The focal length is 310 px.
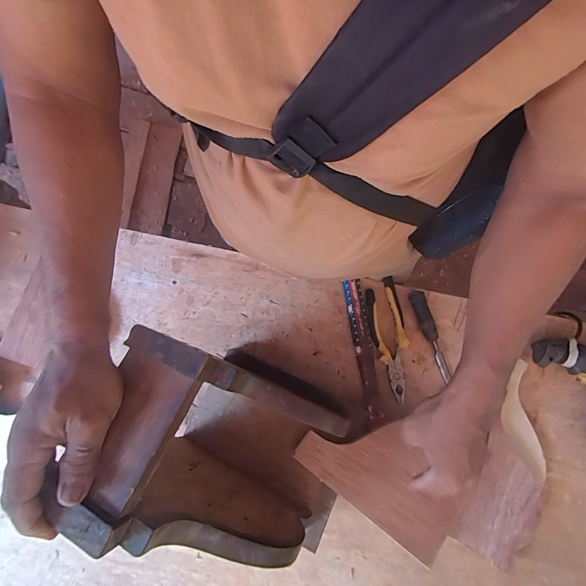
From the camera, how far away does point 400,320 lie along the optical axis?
0.552 meters

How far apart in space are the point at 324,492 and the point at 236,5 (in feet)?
1.793

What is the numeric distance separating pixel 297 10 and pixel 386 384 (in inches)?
20.85

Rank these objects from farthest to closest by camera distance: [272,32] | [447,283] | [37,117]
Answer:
1. [447,283]
2. [37,117]
3. [272,32]

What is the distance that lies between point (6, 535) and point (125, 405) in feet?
1.656

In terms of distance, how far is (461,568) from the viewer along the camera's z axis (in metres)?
0.503

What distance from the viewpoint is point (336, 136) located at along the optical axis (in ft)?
0.653

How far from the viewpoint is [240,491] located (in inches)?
16.04

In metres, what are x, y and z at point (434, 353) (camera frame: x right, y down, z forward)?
(0.251, 0.108, 0.559)

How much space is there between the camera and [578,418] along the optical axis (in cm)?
53.5

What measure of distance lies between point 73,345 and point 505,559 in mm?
650

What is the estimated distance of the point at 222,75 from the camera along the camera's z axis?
7.27 inches

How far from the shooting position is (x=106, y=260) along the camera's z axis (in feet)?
0.995

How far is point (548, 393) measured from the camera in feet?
1.796

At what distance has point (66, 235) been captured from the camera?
267 mm

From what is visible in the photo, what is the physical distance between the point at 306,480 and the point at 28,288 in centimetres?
58.4

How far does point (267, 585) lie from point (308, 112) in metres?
0.656

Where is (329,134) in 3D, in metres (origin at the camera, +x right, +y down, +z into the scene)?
(0.023, -0.101, 0.200)

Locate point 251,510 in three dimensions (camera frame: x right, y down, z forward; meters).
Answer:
(-0.049, 0.257, 0.371)

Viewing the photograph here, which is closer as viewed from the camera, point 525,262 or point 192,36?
point 192,36

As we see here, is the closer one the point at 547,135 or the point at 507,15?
the point at 507,15

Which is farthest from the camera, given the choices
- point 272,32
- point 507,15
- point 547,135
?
point 547,135

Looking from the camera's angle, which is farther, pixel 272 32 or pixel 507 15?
pixel 272 32
